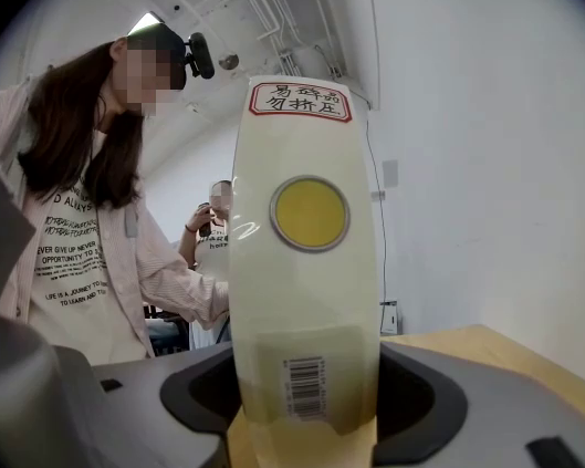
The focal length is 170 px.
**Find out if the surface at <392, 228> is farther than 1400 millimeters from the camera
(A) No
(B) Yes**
A

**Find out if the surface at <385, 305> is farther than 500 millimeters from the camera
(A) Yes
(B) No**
A

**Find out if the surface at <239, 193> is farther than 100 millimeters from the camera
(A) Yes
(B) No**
B

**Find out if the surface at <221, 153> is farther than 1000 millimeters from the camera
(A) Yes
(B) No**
A

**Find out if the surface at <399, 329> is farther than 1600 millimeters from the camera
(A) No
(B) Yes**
A

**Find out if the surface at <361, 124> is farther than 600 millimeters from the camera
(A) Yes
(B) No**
A

